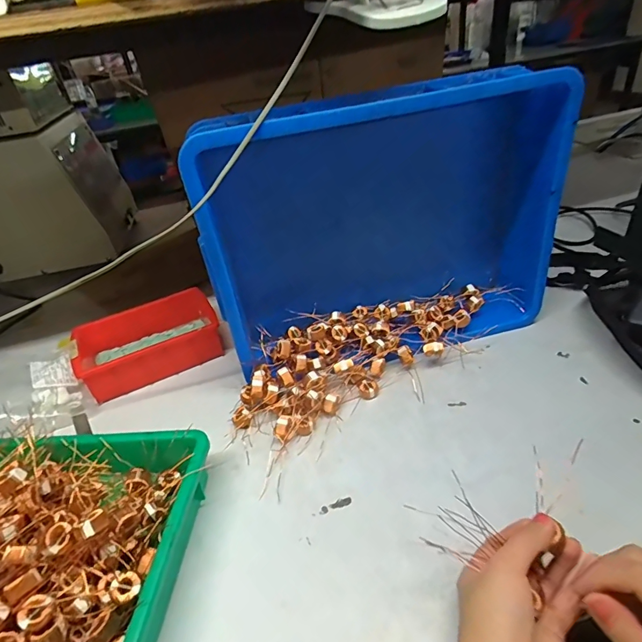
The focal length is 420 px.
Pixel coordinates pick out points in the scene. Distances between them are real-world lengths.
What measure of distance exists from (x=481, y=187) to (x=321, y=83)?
464mm

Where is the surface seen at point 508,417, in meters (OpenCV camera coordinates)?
(0.220, 0.113, 0.493)

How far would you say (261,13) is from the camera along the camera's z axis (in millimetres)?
733

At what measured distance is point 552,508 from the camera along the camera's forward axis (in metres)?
0.394

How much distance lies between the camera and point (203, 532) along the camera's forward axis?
0.411m

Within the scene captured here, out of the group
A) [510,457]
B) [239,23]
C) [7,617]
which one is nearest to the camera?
[7,617]

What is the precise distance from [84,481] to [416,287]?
473 mm

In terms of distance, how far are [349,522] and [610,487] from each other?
0.249 meters

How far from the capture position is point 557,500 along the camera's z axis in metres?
0.394

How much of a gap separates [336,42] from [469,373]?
657 mm

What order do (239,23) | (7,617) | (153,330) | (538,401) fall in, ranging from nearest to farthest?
(7,617), (538,401), (153,330), (239,23)

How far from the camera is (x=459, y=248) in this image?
0.620 m

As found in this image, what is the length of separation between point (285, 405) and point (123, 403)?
24.8 cm

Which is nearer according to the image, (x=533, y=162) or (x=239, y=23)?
(x=533, y=162)

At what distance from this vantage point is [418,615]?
13.24 inches

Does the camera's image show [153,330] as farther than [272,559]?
Yes

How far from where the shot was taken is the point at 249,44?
781 millimetres

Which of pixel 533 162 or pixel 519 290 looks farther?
pixel 519 290

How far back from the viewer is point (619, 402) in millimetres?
473

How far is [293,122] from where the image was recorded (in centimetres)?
40.3

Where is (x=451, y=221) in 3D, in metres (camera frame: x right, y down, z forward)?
(0.188, -0.143, 0.607)

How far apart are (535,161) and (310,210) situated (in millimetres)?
280

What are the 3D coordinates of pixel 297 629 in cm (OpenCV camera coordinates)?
(-1.9, 25.0, 34.0)
